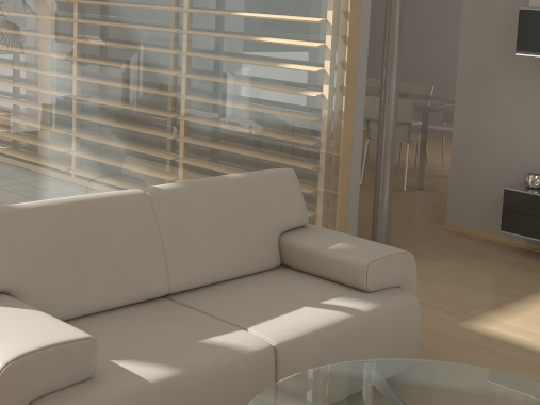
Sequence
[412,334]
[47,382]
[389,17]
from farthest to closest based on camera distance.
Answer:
[389,17] → [412,334] → [47,382]

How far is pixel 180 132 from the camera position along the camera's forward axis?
500cm

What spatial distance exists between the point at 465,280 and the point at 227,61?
1.99 m

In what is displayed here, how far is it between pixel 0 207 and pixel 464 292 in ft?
9.71

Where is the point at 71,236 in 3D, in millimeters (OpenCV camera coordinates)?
(-737, 122, 3603)

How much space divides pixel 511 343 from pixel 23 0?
2.84 meters

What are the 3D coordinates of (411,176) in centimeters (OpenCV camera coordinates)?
(136, -25, 901)

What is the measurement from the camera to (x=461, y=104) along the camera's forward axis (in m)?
6.79

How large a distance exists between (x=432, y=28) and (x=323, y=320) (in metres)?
8.32

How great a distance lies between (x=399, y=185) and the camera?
28.0ft

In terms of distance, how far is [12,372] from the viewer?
2.86 meters

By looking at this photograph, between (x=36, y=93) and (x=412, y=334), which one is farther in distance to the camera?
(x=36, y=93)

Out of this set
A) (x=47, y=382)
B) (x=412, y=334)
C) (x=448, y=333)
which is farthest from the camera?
(x=448, y=333)

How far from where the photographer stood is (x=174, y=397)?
314 centimetres

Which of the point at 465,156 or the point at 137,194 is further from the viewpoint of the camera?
the point at 465,156

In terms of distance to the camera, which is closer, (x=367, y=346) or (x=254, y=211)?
(x=367, y=346)

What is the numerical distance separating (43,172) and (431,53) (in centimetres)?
782

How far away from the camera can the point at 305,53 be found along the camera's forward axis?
5548 millimetres

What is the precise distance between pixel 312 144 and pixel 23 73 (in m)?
2.00

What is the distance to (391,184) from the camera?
6.27 meters

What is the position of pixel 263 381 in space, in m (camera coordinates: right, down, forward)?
(-0.02, 0.63, 3.43)

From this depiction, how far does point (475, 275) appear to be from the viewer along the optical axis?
230 inches

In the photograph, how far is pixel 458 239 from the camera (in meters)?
6.71
